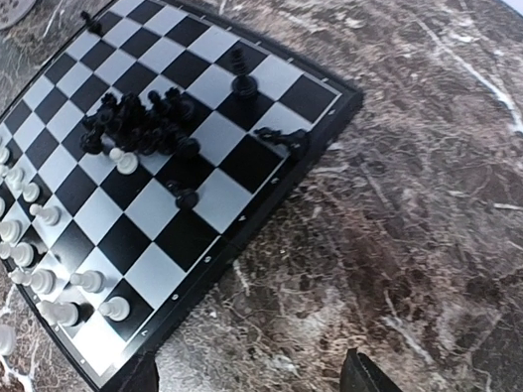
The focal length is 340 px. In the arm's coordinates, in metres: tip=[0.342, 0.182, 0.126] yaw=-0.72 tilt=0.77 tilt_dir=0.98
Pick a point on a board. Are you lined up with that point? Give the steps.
Board: at (161, 254)
Where the gripper would land, going straight down: (272, 339)
Offset right in the picture ≈ -0.070 m
Offset up in the picture ≈ 0.054 m
Picture right, in the arm's axes = (cos(yaw), sin(yaw)) = (cos(-0.72), sin(-0.72)) = (0.752, -0.659)
Picture up, in the arm's axes = (-sin(yaw), cos(yaw)) = (0.659, 0.752)
Move = offset right × picture right + offset up × picture up = -0.070 × (0.752, -0.659) + 0.054 × (0.659, 0.752) = (-0.017, 0.087) m
New position = tip + move = (0.342, 0.182) + (-0.017, 0.087) = (0.325, 0.269) m
Length of the move = √((-0.017)² + 0.087²) = 0.089 m
Lined up (within 0.02 m)? 0.089 ≥ 0.02, so no
